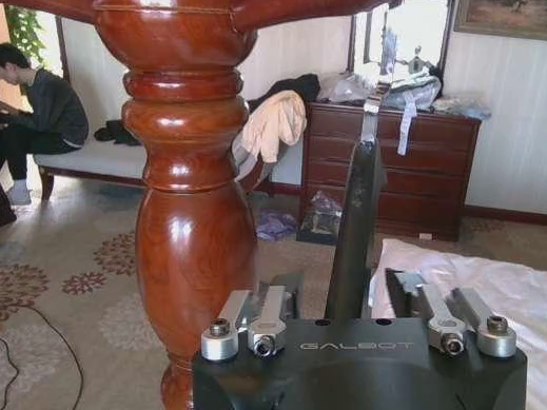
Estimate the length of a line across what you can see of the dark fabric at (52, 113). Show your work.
Real span ≈ 38.6 cm
Opposite edges: (46, 132), (64, 80)
Span in the image = √((64 − 46)² + (132 − 80)²) = 55 px
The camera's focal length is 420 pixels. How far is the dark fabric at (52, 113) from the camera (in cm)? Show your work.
Distance from the camera = focal length × real span ÷ span in the image = 420 × 38.6 ÷ 55 = 294.8 cm
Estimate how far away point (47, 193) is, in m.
3.15
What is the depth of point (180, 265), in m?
0.25
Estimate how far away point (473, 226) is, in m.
3.28
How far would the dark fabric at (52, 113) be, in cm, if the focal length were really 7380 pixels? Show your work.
Distance from the camera = focal length × real span ÷ span in the image = 7380 × 38.6 ÷ 55 = 5179.4 cm
